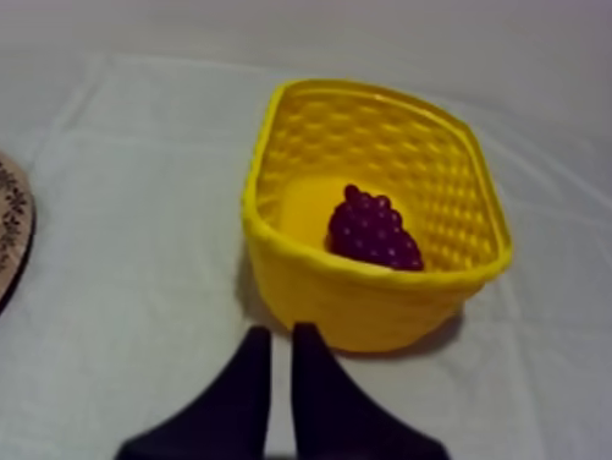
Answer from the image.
What is the true 3D distance from the yellow basket at (365, 305) to the point at (307, 263) in inches? Say it as you would aloud.
two inches
What is the true 3D distance from the point at (485, 251) to the point at (152, 26) in inches? Say it as you would aloud.
twenty inches
What is the true 3D distance from the point at (220, 280) to the point at (529, 61) in inches? Say it as you would aloud.
twenty-one inches
